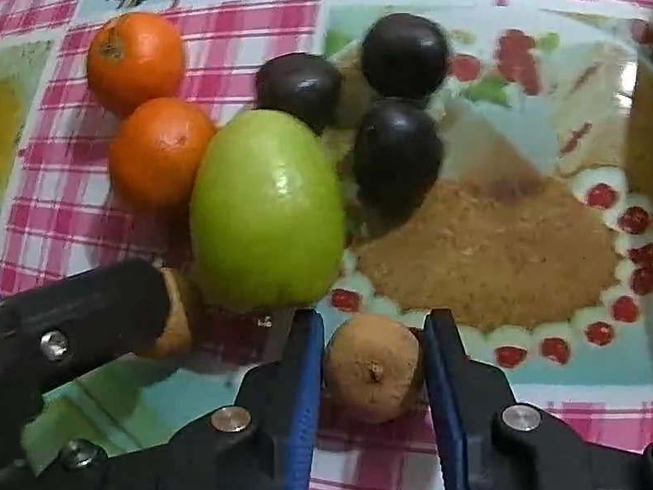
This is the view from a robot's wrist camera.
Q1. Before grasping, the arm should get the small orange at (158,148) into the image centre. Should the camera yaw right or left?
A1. left

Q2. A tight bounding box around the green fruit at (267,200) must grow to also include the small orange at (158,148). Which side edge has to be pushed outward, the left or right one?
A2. left

